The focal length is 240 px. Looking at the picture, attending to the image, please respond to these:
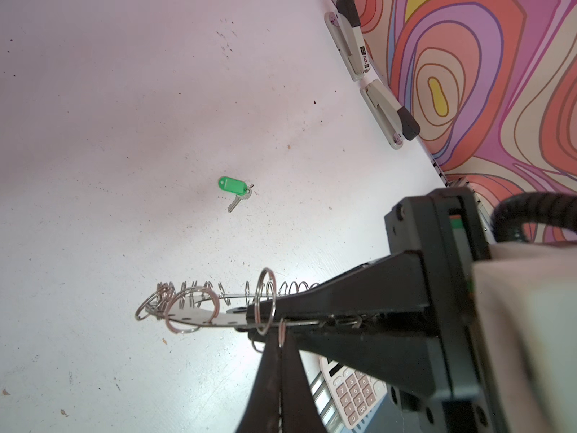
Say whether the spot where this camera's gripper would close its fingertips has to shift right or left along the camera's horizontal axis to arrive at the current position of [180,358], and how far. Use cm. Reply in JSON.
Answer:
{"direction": "left", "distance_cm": 14.9}

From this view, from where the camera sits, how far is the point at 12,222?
0.934ft

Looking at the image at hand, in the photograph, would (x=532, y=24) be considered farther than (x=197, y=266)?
Yes

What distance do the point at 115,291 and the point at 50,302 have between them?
0.068 meters

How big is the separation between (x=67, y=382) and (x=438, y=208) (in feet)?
1.394

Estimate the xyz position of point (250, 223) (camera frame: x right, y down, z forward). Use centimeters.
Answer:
(-6.5, 1.1, 40.8)

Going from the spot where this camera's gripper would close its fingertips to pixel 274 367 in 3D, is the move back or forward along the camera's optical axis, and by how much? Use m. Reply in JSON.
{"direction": "back", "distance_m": 0.020}

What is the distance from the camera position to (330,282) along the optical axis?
0.109 metres

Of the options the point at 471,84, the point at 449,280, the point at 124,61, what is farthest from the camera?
the point at 471,84

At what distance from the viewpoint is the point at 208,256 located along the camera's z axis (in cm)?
37.3

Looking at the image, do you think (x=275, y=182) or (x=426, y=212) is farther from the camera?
(x=275, y=182)

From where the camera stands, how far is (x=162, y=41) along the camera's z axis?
1.285ft

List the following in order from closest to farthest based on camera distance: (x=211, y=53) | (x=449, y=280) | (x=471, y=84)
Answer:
(x=449, y=280)
(x=211, y=53)
(x=471, y=84)

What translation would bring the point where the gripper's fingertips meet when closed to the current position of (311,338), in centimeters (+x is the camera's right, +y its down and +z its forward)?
(1.4, 0.1, 1.1)

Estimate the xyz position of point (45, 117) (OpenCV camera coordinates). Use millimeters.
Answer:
(-331, -126, 313)

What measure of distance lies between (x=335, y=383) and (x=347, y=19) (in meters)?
0.649

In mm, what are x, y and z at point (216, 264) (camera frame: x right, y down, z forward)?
(-114, 71, 376)

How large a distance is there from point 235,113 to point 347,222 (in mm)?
287

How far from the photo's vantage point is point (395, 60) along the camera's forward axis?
0.614 m

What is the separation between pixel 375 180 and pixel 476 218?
45.2 cm

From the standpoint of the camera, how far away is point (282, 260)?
421mm

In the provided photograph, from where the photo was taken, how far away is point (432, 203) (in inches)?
4.08

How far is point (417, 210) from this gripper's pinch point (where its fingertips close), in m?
0.078

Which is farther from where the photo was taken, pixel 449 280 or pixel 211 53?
pixel 211 53

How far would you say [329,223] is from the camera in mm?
470

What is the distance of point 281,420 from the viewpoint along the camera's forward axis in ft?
0.206

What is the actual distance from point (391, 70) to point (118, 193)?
67.4 cm
